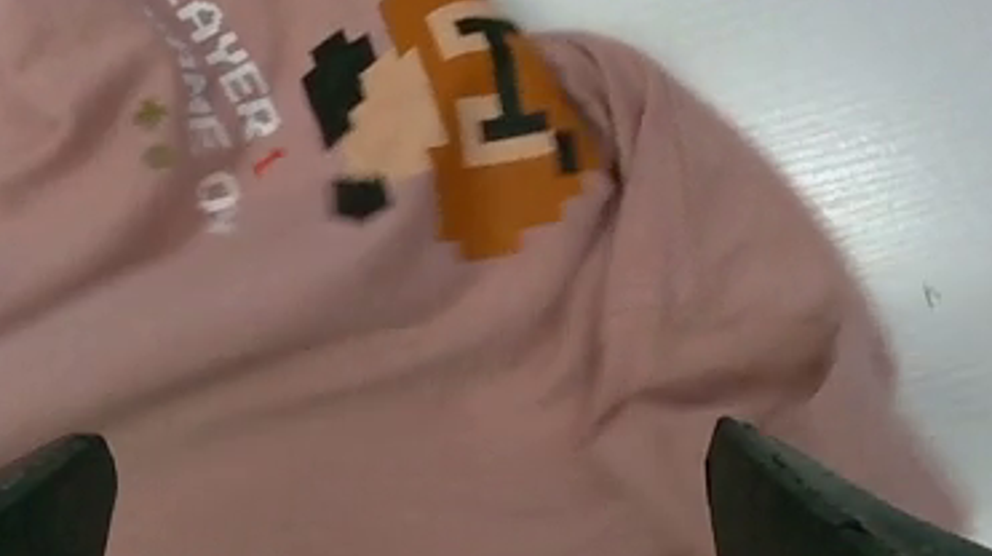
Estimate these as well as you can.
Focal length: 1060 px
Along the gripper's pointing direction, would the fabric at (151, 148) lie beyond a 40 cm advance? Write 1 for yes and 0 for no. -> 0
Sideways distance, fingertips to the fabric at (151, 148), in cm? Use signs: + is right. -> -8.4
